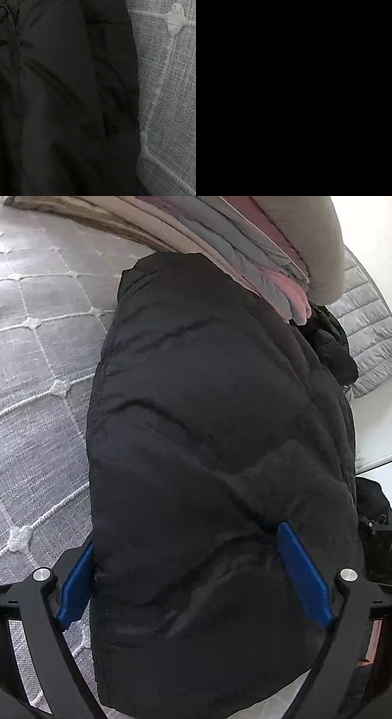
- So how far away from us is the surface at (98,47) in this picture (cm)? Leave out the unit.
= 11.9
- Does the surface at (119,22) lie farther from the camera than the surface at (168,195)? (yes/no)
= Yes.
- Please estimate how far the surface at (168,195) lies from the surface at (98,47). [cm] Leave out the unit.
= 8.8
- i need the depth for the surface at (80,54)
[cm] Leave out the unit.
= 10.0
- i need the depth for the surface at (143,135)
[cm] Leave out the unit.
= 11.2
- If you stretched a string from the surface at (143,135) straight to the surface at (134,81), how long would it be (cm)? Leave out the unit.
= 2.9
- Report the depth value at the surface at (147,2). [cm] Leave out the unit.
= 11.7
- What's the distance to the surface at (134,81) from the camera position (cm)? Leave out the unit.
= 11.4
